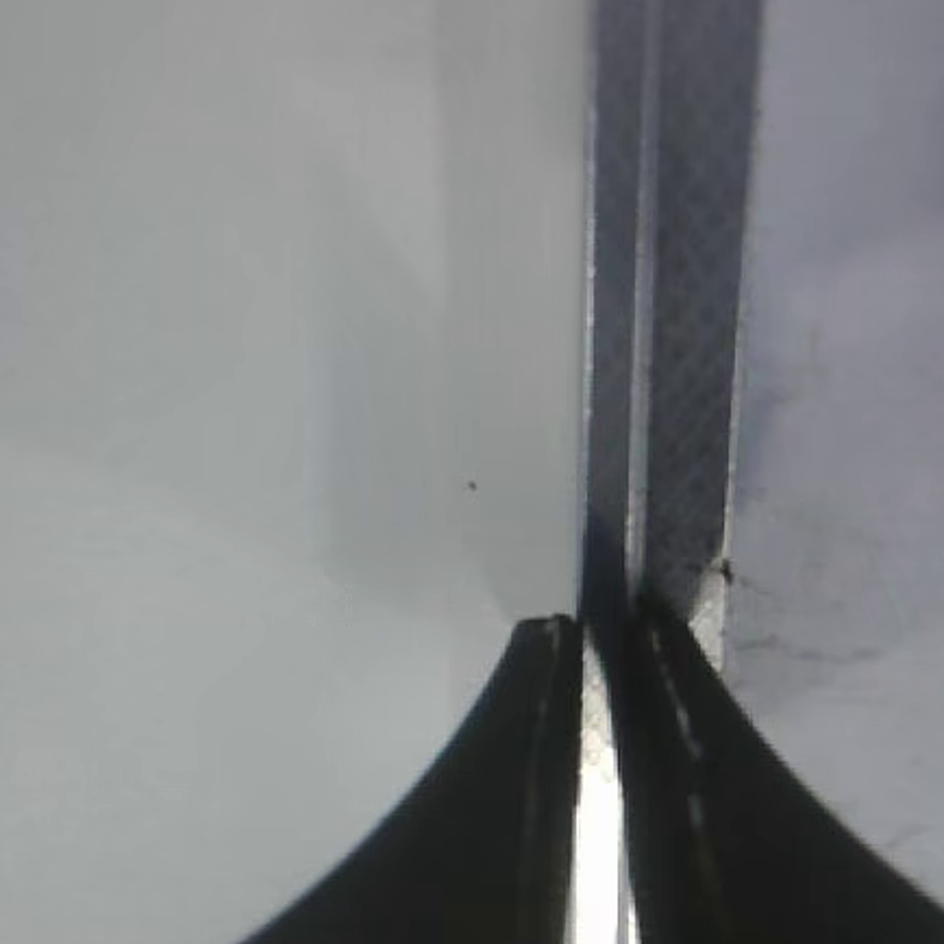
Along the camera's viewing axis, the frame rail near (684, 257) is 12.3 cm out.
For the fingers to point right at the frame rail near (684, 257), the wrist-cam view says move up.
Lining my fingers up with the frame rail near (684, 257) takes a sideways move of 0.9 cm right.
